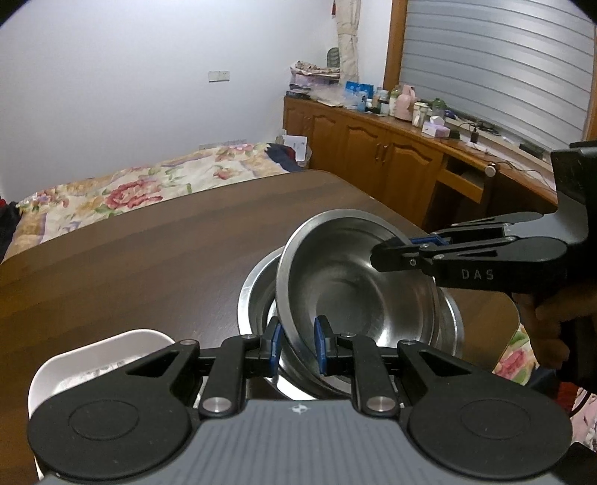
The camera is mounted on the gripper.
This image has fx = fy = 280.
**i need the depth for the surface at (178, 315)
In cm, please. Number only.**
24.5

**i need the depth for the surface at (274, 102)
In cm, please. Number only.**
209.6

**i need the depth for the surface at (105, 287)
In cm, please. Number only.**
25.8

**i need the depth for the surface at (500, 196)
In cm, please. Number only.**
60.0

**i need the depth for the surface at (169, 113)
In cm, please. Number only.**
169.5

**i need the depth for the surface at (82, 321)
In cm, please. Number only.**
21.7

